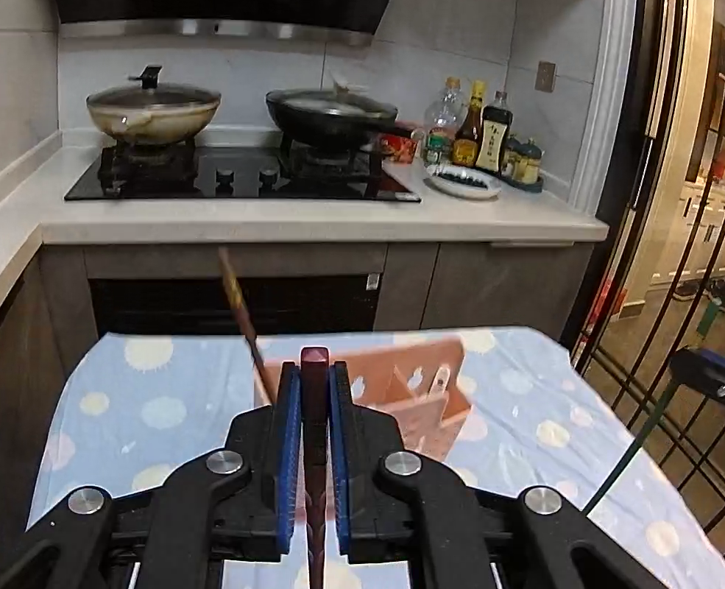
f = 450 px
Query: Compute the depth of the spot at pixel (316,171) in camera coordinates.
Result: Somewhere near 104.1cm.
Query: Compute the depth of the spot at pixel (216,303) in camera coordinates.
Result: Somewhere near 85.2cm.
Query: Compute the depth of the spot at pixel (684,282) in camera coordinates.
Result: Somewhere near 286.6cm.
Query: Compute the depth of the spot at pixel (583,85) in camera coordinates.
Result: Somewhere near 107.9cm.
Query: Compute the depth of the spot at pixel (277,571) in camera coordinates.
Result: Somewhere near 31.6cm.
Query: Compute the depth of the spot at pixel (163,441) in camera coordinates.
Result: Somewhere near 40.5cm.
